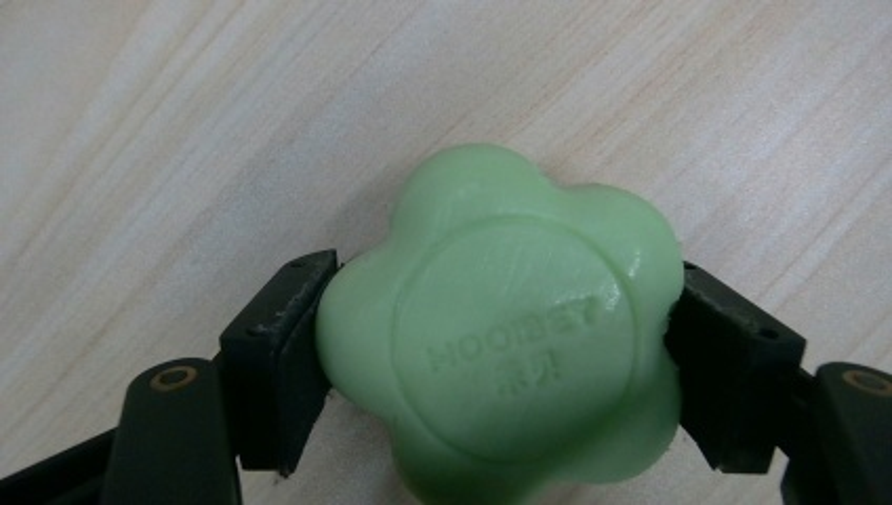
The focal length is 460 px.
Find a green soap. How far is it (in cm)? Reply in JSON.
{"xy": [491, 322], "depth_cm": 6.7}
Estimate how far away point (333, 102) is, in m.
0.106
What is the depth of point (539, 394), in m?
0.068
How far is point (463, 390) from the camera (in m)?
0.068
